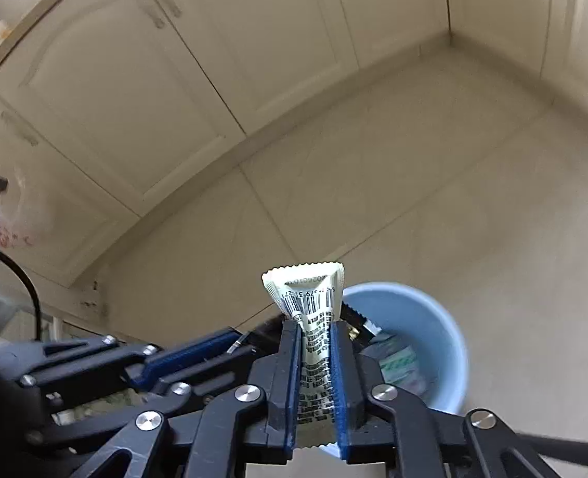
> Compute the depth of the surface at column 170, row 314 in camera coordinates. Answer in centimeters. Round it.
Approximately 87 centimeters
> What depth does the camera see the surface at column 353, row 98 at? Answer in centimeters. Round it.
Approximately 104 centimeters
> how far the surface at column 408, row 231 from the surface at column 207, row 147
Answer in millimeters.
Approximately 626 millimeters
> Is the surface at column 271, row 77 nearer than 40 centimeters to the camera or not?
No
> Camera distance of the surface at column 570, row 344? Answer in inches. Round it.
Approximately 19 inches
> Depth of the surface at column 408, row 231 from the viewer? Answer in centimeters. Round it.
Approximately 78 centimeters
